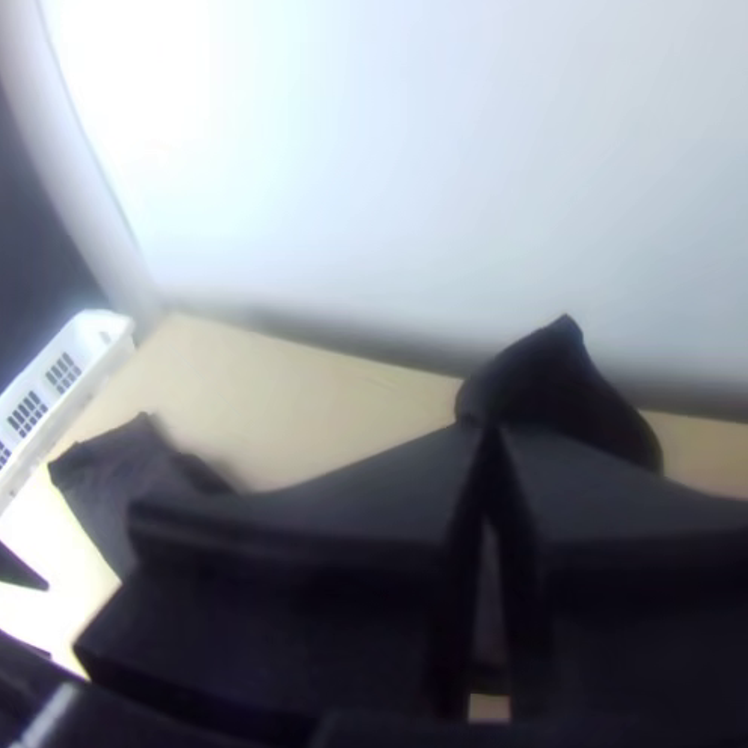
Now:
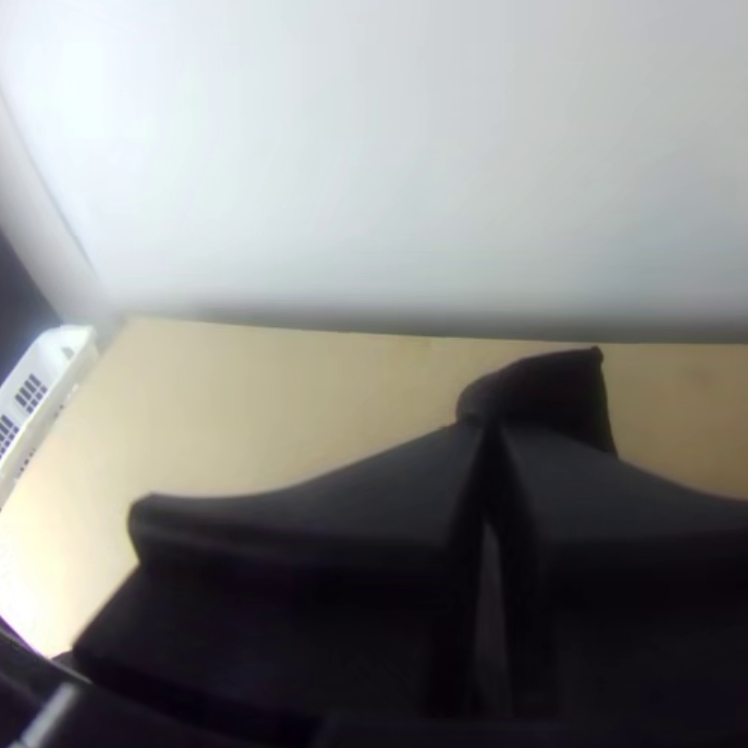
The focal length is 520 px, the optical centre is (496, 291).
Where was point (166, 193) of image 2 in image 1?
[218, 186]
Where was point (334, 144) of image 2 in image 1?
[407, 154]
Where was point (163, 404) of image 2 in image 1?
[195, 417]
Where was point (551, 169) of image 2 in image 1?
[653, 211]
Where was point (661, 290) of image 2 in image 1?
out of view
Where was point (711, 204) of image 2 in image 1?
out of view
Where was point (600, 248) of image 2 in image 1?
[696, 302]
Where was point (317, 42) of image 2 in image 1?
[397, 39]
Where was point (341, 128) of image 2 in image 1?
[417, 139]
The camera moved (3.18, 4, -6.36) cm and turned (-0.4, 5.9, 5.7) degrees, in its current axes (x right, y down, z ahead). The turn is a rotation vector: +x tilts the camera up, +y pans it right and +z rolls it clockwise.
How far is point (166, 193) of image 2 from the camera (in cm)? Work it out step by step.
Same point in image 1: (218, 186)
Lens distortion: too large to triangulate
Estimated depth ≈ 71.3 cm
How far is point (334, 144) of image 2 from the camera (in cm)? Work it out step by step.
Same point in image 1: (407, 154)
Lens distortion: too large to triangulate
Estimated depth ≈ 58.1 cm
